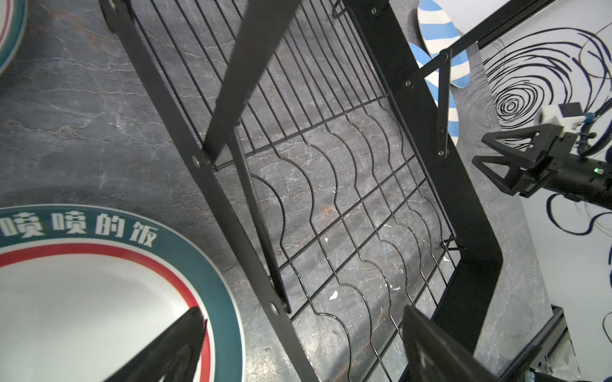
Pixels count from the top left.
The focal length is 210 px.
Still short of the plate at <103, 276> after the jaws advance 2 centimetres straight ahead?
Answer:
yes
Which way should the end effector shift to line up with the plate at <103, 276>, left or right?
Answer:
left
